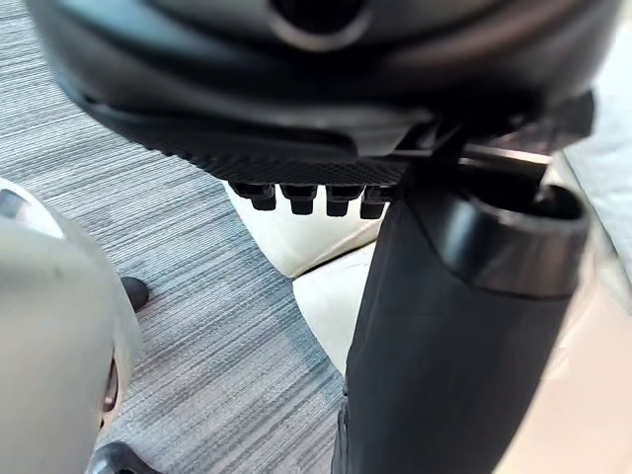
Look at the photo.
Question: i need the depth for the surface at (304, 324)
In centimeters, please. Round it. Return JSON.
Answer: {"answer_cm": 65}

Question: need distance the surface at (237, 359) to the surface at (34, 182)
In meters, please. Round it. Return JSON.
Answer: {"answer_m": 0.50}

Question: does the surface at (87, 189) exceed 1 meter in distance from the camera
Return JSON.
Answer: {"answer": false}

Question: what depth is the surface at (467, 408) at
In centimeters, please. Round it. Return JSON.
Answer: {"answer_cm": 5}

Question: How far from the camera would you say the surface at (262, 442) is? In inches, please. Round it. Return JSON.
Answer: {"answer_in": 23}

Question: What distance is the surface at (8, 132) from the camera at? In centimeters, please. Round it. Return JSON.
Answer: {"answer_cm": 54}

